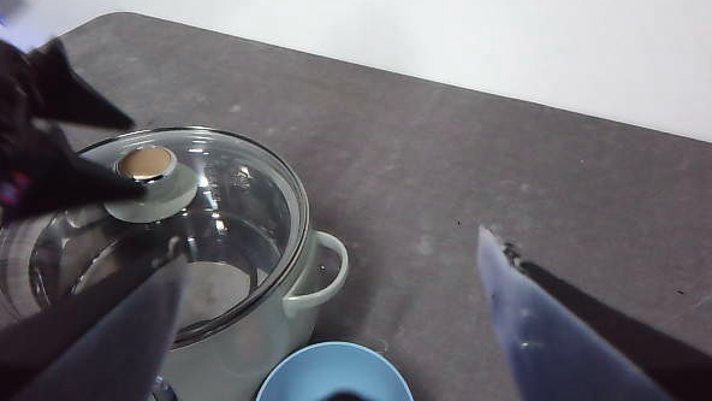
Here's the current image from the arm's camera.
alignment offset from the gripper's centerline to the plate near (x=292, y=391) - 3 centimeters to the left, 26 centimeters down
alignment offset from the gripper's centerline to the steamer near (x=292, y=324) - 3 centimeters to the left, 21 centimeters down
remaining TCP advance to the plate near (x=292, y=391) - 22 centimeters
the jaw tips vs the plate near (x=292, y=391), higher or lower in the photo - higher
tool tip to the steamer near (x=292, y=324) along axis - 23 centimeters
